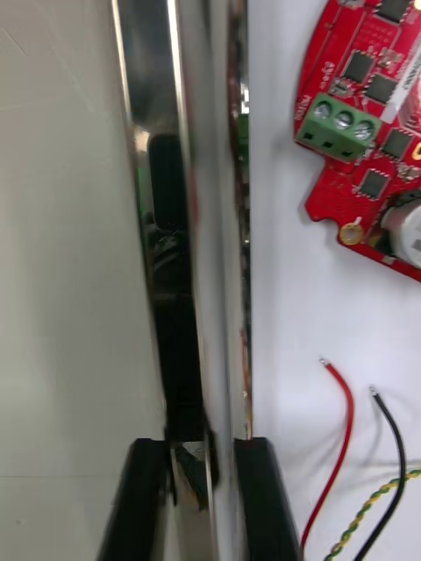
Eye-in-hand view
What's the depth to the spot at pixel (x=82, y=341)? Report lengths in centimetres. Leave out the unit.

11.6

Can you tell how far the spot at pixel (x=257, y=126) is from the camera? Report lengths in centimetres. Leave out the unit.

9.3

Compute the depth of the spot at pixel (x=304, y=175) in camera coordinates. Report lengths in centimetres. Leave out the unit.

9.4

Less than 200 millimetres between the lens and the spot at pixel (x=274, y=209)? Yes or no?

Yes

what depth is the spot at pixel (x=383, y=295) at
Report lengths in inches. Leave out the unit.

4.1

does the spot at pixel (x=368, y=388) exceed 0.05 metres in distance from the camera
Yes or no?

Yes

